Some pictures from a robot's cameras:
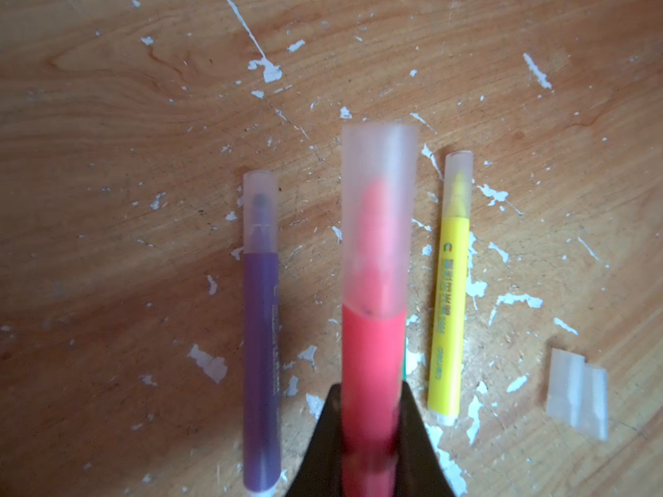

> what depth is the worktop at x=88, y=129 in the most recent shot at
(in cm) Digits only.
14.0
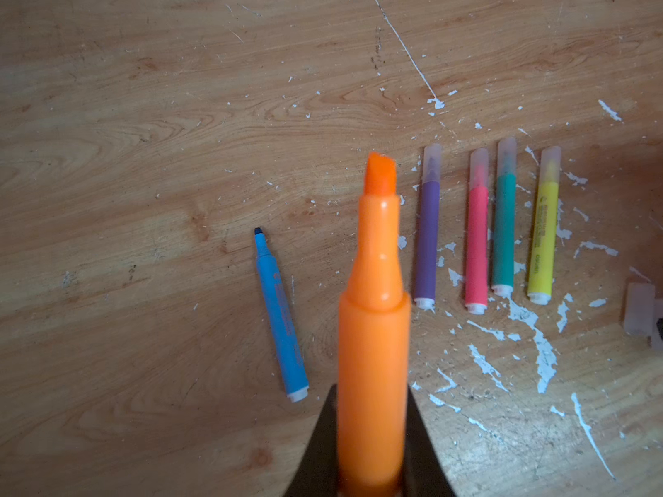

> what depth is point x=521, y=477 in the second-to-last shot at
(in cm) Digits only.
14.9
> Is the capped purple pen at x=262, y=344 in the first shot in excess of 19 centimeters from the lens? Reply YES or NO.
NO
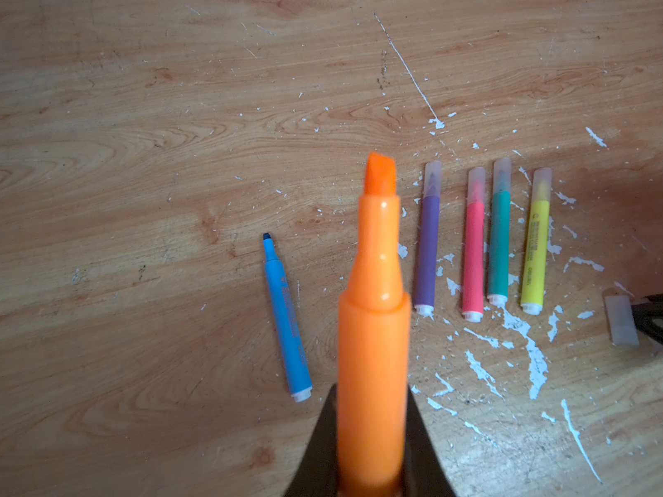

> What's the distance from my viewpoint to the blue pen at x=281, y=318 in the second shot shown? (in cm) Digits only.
20.7
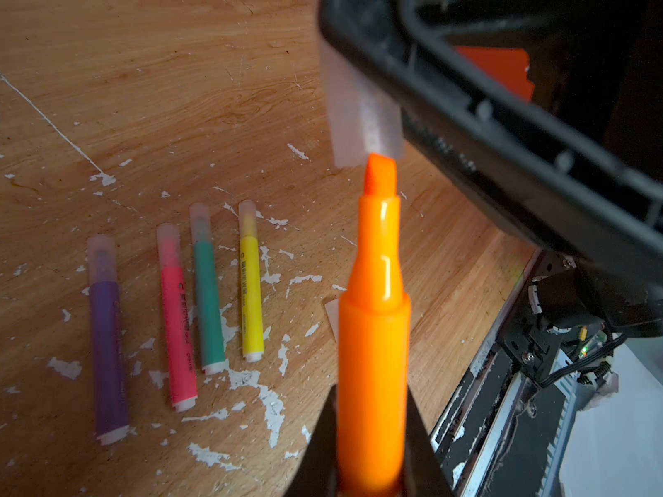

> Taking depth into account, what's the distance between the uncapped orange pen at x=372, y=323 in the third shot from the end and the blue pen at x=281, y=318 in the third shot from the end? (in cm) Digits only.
16.5
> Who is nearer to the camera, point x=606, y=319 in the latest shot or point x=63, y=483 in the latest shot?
point x=63, y=483 in the latest shot
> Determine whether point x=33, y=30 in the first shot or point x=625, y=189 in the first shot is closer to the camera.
point x=33, y=30 in the first shot
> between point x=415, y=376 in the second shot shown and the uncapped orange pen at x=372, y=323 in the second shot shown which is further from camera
point x=415, y=376 in the second shot shown
